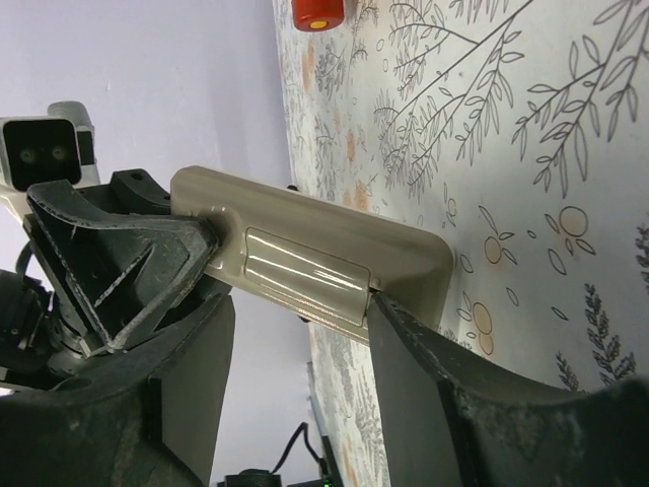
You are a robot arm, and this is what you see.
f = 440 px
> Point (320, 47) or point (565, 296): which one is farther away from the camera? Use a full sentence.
Ranking point (320, 47) and point (565, 296) by depth, the farther comes out as point (320, 47).
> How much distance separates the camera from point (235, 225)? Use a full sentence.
Measured from the camera, point (235, 225) is 17.7 centimetres away.
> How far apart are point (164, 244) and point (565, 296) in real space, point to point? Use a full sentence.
The segment joining point (164, 244) and point (565, 296) has a length of 15.4 centimetres.
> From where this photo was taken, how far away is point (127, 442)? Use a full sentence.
In this image, the depth of point (127, 442) is roughly 6.0 centimetres.
